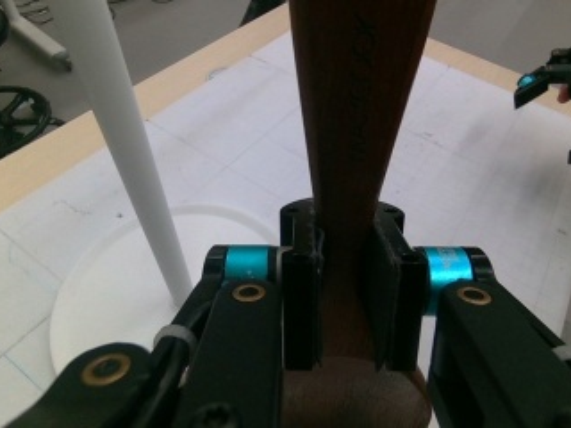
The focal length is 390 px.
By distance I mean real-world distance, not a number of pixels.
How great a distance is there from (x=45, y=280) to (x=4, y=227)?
8.1 cm

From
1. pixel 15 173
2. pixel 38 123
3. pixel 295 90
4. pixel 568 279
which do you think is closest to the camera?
pixel 568 279

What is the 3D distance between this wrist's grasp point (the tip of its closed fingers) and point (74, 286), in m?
0.30

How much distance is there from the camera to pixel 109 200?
0.40m

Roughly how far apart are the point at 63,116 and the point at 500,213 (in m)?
1.50

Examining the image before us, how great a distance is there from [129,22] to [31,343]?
1.97 m

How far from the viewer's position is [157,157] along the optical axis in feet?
1.47

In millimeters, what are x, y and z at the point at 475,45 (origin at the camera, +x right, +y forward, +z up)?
(963, 1905, 855)

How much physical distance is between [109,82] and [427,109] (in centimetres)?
48.2

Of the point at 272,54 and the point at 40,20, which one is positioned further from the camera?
the point at 40,20

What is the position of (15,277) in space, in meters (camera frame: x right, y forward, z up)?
(-0.236, 0.345, -0.056)

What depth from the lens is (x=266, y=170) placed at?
447 millimetres

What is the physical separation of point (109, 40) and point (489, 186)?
0.45 meters

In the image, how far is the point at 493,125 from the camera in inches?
20.93

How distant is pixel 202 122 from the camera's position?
492 mm

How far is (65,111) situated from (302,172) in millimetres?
1346

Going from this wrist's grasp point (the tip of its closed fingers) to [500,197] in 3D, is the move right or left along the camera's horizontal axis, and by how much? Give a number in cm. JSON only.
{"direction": "right", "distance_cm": 24.1}

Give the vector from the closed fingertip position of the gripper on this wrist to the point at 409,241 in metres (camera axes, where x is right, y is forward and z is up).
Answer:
(0.114, 0.285, -0.022)

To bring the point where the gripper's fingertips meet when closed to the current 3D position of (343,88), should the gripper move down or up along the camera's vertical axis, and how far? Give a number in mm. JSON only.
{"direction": "up", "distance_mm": 29}

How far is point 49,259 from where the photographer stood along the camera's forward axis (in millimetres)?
358

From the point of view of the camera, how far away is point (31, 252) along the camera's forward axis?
361 mm

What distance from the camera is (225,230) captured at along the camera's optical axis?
37.8 cm

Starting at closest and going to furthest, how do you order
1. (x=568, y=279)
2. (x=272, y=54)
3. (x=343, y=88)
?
(x=343, y=88) → (x=568, y=279) → (x=272, y=54)

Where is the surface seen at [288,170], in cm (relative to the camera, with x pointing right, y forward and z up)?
(0.4, 45.0, 5.1)

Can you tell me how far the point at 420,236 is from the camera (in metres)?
0.40

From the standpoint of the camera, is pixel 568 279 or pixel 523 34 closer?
pixel 568 279
